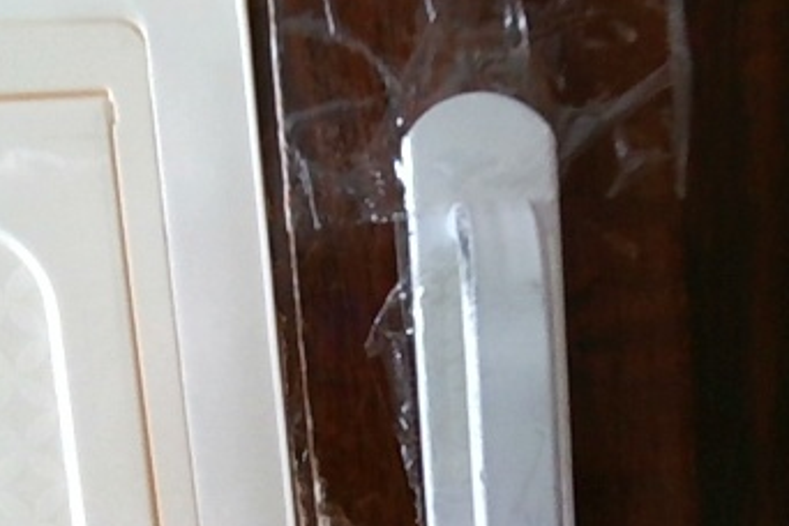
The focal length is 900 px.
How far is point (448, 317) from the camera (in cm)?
14.5
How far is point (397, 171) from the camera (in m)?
0.164
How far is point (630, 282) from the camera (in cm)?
17.0
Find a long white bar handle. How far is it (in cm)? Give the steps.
Pixel: (499, 524)
Opposite edges: (422, 499), (572, 491)
Span in the image = sqrt((572 - 422)**2 + (499 - 491)**2) = 150 px
Physical span ~ 2.5 cm
Depth = focal length * physical span / span in the image = 900 * 2.5 / 150 = 15.0 cm
